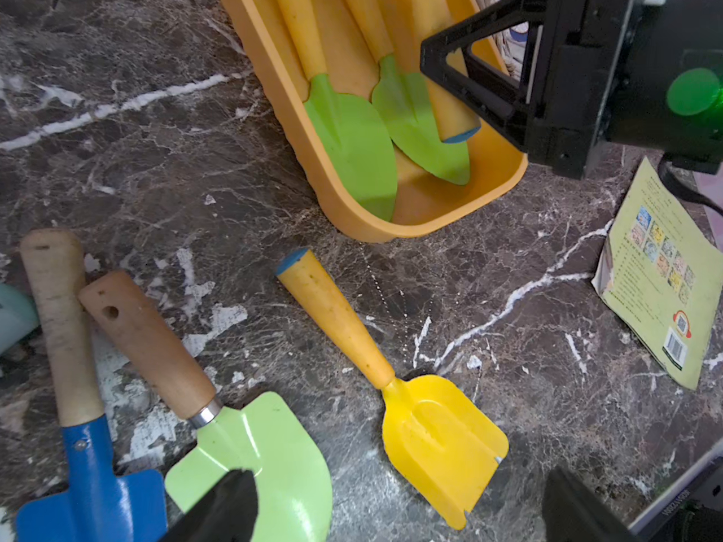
To list the blue shovel at pixel (85, 531) after the lime shovel at pixel (349, 124) when naming things across the image from one edge to the other, which edge, right or left, do you begin at?
right
Splitting the picture with one vertical line so the blue shovel at pixel (85, 531) and the lime shovel at pixel (349, 124) land on different sides, which side gets the lime shovel at pixel (349, 124): right or left?
right
Scanning the photo from top to bottom, do you reach the lime shovel at pixel (349, 124) after the blue shovel at pixel (85, 531)?
no
Moving the blue shovel at pixel (85, 531) and the lime shovel at pixel (349, 124) only sideways so that one eclipses the other as seen from the camera, which does the eclipsing, the lime shovel at pixel (349, 124) or the blue shovel at pixel (85, 531)?
the blue shovel
